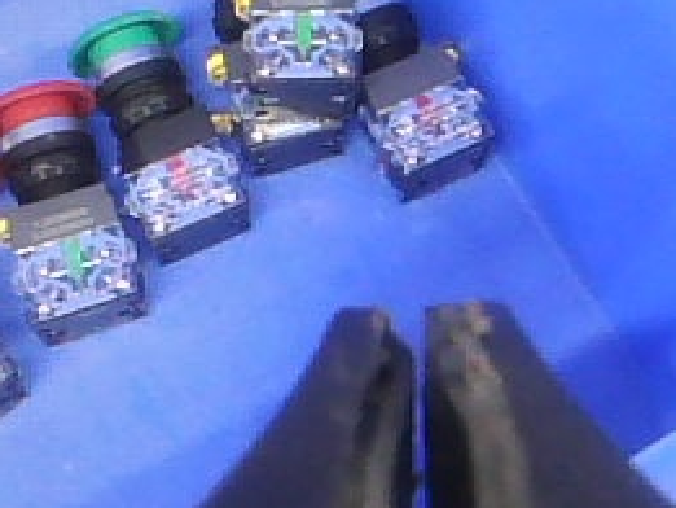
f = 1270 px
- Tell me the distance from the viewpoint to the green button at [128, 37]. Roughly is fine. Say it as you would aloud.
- forty-two centimetres
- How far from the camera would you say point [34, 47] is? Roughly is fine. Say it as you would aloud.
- forty-five centimetres
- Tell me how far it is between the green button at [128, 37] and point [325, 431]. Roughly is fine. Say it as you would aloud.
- thirty-three centimetres
